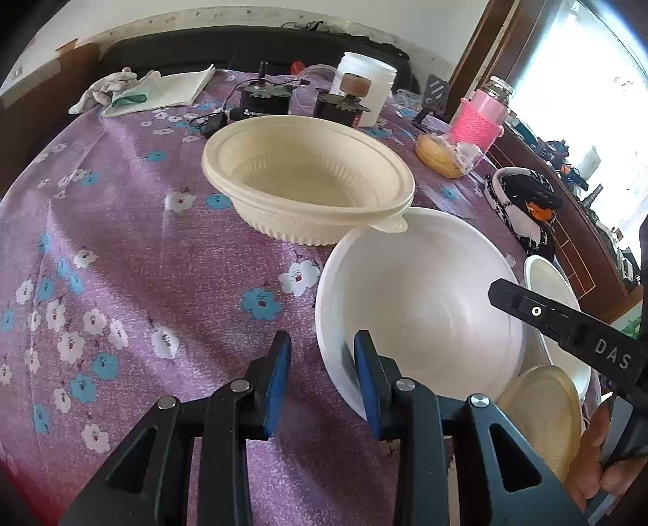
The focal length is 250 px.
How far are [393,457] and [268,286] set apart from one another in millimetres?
130

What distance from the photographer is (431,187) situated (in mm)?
276

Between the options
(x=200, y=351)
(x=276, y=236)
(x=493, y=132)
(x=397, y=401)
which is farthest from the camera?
(x=493, y=132)

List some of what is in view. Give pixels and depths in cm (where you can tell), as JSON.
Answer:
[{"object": "cloth", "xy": [122, 89]}, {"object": "white bowl", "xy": [425, 304], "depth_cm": 16.1}, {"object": "cream ribbed bowl", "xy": [308, 182], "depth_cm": 20.3}]

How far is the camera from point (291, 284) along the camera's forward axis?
0.157m

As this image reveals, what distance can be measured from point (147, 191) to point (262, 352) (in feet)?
0.547

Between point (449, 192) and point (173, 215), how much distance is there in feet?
1.021

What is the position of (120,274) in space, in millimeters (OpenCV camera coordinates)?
(-127, 1, 118)

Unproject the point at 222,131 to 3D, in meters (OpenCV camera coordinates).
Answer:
(-0.072, -0.101, 0.147)

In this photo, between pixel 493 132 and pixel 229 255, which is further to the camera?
pixel 493 132

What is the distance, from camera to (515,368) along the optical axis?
0.359 feet

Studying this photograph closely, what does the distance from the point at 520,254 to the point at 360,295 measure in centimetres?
29.1

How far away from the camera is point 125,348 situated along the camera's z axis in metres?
0.105

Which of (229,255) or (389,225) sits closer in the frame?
(389,225)

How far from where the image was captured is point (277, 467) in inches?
3.72

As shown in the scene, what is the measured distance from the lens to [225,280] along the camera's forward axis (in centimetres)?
14.7

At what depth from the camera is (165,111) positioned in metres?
0.251

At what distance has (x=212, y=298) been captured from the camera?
5.46 inches
